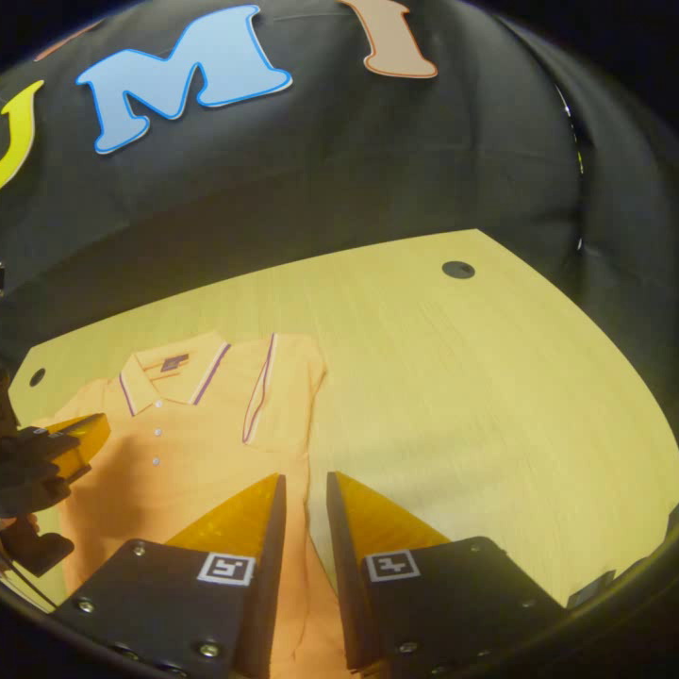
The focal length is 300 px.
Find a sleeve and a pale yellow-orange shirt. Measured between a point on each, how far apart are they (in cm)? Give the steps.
Sleeve: pixel (276, 416), depth: about 31.3 cm
Pale yellow-orange shirt: pixel (205, 402), depth: about 35.9 cm
Difference across the image: about 9.5 cm
Depth difference = 35.9 - 31.3 = 4.6 cm
Straight-line distance = sqrt(difference across the image^2 + depth difference^2) = sqrt(9.5^2 + 4.6^2) = 10.6 cm
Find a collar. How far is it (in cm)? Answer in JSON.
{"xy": [205, 347], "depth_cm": 43.9}
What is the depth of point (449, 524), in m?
0.194
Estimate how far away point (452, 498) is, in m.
0.212
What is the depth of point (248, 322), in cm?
47.9
